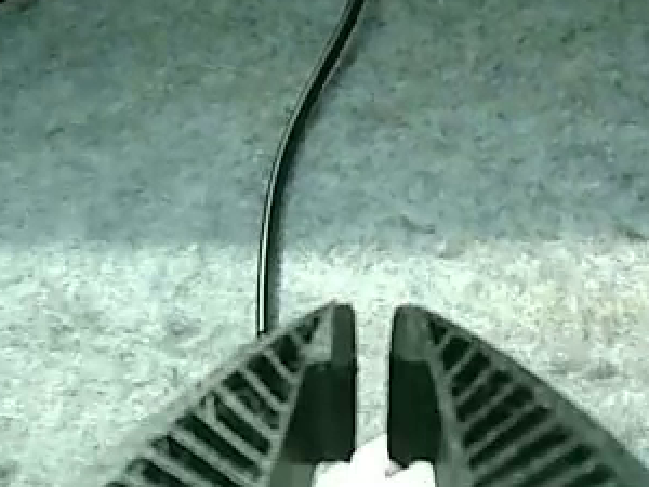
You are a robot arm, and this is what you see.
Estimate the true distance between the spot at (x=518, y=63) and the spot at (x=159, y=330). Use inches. 4.6
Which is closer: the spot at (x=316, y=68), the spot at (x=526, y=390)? spot at (x=526, y=390)
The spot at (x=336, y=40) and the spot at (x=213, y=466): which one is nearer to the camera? spot at (x=213, y=466)
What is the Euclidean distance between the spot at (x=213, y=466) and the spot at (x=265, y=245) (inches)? 6.1
